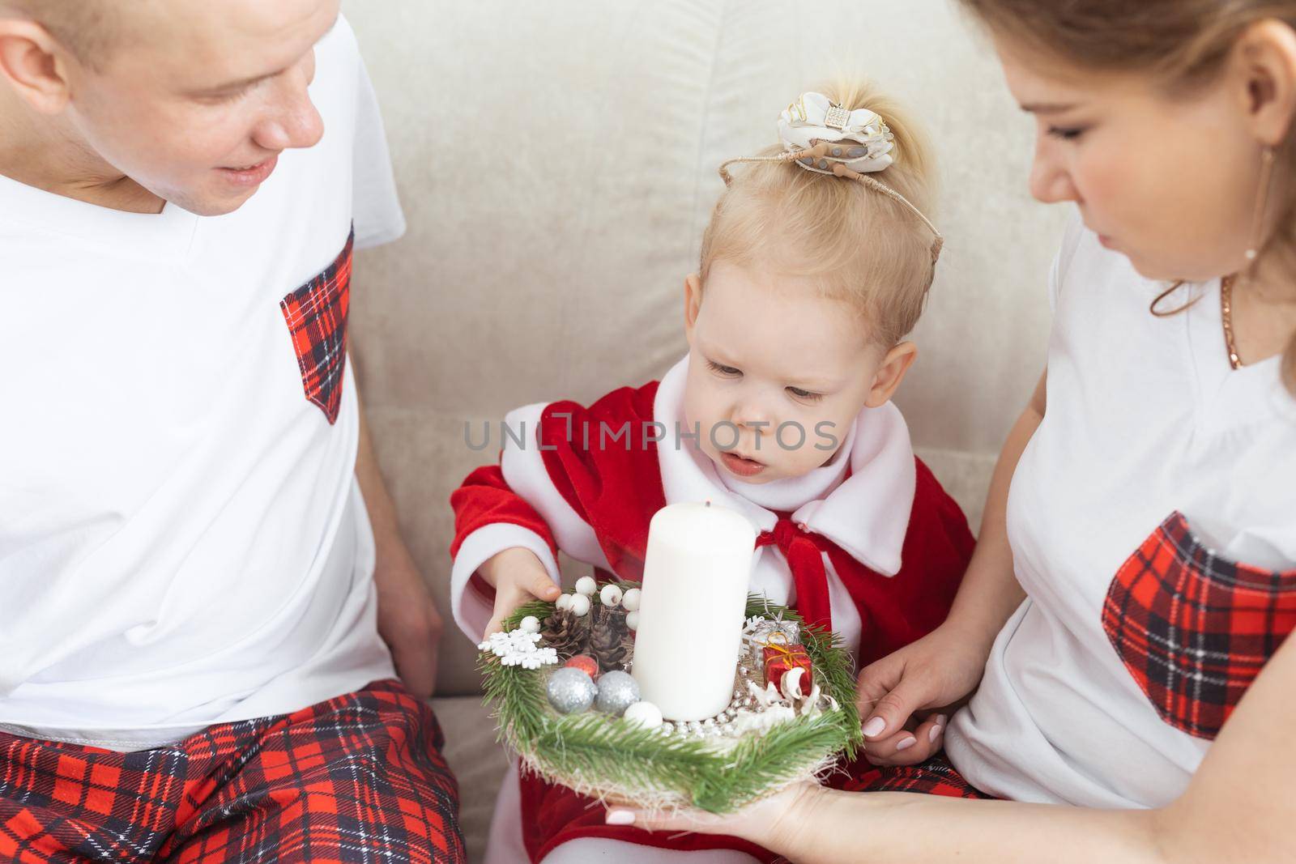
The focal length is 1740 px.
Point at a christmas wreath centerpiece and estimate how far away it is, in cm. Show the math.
Location: (630, 734)
Opposite edges: (485, 684), (859, 725)
Apparent size = √((859 − 485)² + (725 − 684)²) = 376 px
True size ≈ 21.0 cm
Depth = focal length × true size / apparent size = 1740 × 21.0 / 376 = 97.2 cm
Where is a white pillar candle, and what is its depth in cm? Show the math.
Location: (693, 609)
Opposite edges: (680, 718), (706, 503)
Apparent size = √((706 − 680)² + (718 − 503)²) = 217 px
True size ≈ 11.9 cm
Depth = focal length × true size / apparent size = 1740 × 11.9 / 217 = 95.4 cm
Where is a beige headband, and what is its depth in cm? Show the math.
Location: (839, 148)
Opposite edges: (779, 117), (943, 236)
Apparent size = √((943 − 779)² + (236 − 117)²) = 203 px
True size ≈ 13.1 cm
Depth = focal length × true size / apparent size = 1740 × 13.1 / 203 = 112.3 cm
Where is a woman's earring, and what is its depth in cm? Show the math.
Location: (1261, 201)
Opposite edges: (1251, 261), (1270, 146)
Apparent size = √((1270 − 1251)² + (261 − 146)²) = 117 px
True size ≈ 5.7 cm
Depth = focal length × true size / apparent size = 1740 × 5.7 / 117 = 84.8 cm
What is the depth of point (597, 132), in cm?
138.6
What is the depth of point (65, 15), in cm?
92.8
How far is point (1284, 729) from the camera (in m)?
0.902
